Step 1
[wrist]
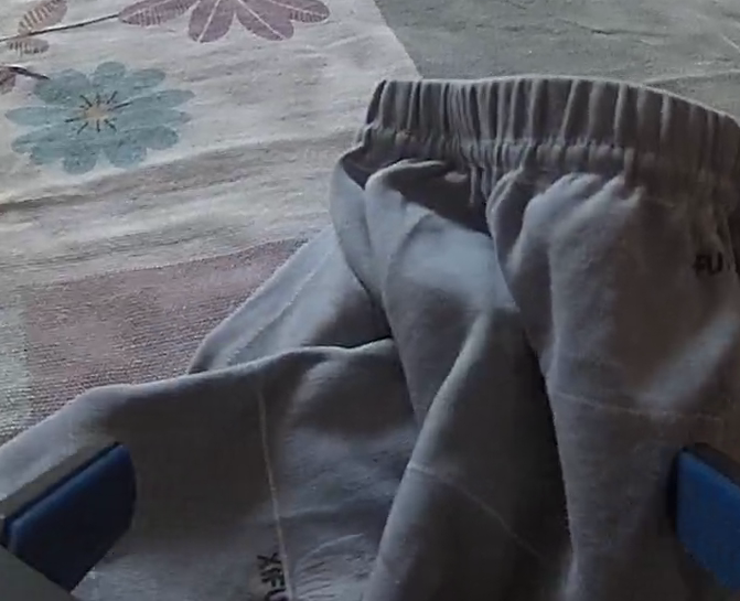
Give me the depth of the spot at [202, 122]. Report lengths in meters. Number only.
0.310
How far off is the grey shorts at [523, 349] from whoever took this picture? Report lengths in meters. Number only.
0.161
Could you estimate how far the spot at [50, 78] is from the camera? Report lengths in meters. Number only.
0.314
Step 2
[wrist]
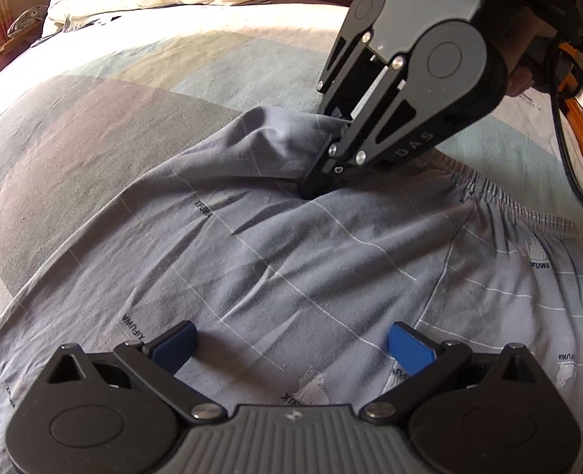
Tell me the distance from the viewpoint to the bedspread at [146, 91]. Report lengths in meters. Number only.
0.271
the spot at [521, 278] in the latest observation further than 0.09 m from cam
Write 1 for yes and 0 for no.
1
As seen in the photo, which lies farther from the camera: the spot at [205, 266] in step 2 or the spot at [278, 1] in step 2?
spot at [278, 1] in step 2
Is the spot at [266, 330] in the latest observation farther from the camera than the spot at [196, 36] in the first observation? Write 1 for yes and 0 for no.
0
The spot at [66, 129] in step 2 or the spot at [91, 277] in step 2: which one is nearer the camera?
spot at [91, 277] in step 2
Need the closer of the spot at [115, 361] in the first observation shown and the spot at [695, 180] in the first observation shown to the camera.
spot at [695, 180] in the first observation shown
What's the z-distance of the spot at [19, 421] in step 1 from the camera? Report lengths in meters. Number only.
0.222
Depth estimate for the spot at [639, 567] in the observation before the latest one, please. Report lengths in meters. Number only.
0.135
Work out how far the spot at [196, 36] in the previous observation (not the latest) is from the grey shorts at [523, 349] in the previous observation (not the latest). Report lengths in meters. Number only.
0.246
